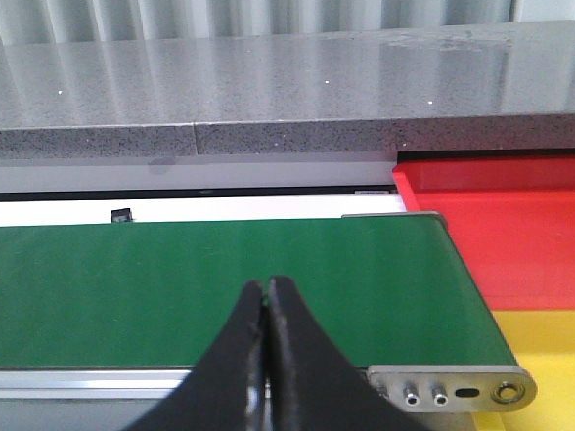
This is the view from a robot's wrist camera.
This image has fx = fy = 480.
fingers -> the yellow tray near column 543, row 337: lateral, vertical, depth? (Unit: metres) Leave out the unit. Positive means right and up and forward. 0.183, -0.140, 0.173
